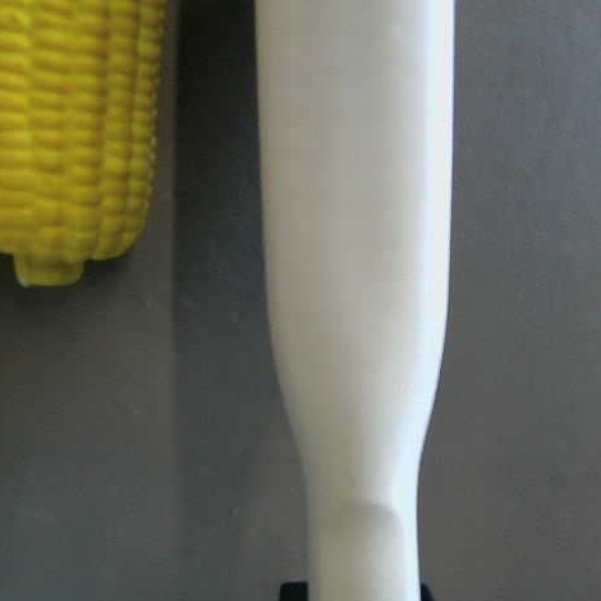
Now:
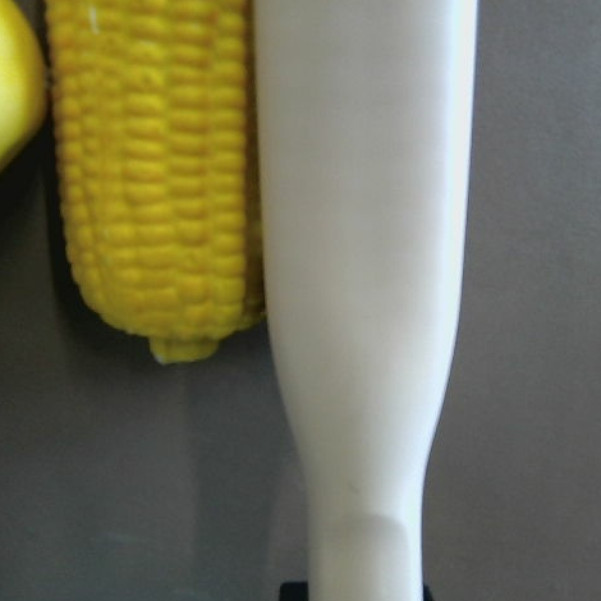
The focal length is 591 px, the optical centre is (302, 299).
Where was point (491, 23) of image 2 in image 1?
out of view
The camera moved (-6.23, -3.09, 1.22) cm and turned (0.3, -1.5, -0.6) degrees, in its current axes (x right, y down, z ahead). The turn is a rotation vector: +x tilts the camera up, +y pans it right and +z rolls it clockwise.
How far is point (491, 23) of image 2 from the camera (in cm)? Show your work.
Match in image 1: out of view, so can't triangulate
Estimated depth ≈ 15.9 cm
